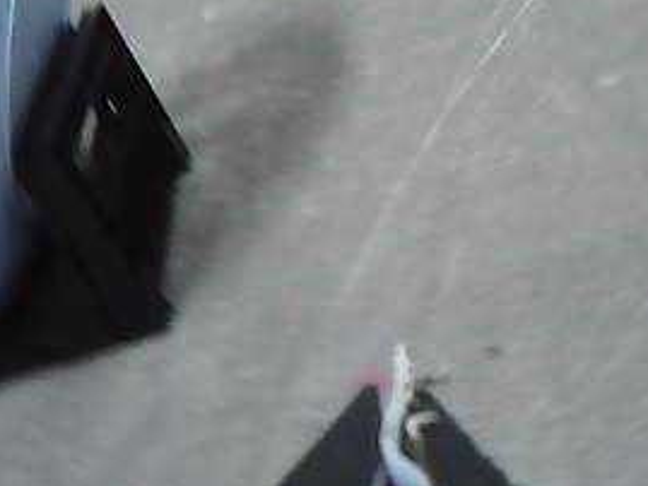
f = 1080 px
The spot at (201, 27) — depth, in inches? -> Its depth is about 23.4 inches.
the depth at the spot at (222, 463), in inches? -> I'd estimate 12.7 inches.
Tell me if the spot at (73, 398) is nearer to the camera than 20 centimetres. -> no
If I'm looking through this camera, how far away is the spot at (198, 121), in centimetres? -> The spot at (198, 121) sits about 50.7 centimetres away.
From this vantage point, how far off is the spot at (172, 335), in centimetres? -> The spot at (172, 335) sits about 38.2 centimetres away.
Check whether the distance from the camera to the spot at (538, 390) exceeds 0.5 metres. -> no
